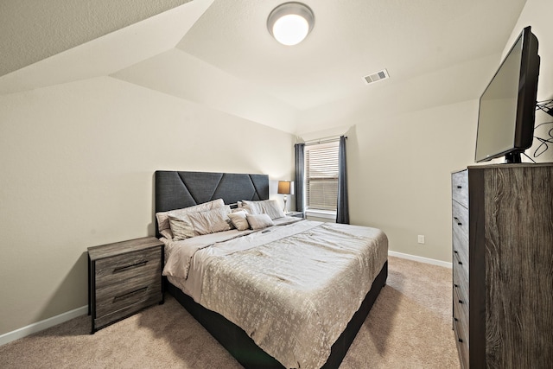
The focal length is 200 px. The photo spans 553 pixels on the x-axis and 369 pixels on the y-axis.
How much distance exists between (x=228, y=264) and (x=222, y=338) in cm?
57

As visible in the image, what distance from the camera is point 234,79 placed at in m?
2.85

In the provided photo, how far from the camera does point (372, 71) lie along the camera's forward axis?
8.73ft

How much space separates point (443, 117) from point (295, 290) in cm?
340

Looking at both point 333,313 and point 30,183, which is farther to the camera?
point 30,183

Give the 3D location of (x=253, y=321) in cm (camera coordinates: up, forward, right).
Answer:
(-85, 124, -14)

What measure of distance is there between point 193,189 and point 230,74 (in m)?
1.68

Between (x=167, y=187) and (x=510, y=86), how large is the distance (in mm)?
3130

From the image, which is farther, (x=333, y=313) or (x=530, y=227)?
(x=333, y=313)

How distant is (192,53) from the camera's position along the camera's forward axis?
2.29 meters

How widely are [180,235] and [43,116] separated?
166 cm

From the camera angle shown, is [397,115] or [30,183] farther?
[397,115]

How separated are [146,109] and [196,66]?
0.82m

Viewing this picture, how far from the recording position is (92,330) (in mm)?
1745

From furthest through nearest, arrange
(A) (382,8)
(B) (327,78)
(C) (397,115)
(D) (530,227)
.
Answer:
(C) (397,115) → (B) (327,78) → (A) (382,8) → (D) (530,227)

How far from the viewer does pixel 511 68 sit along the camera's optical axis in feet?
3.47

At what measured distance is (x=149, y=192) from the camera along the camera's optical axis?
2.53m

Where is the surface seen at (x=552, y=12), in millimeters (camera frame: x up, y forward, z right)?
(1069, 1246, 1716)

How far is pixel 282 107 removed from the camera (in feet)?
12.5

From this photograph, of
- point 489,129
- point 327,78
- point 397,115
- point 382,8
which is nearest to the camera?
point 489,129

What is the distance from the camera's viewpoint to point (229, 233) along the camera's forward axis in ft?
8.28

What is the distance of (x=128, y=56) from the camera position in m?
1.82

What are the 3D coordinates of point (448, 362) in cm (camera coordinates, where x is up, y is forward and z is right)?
(-128, 145, 124)
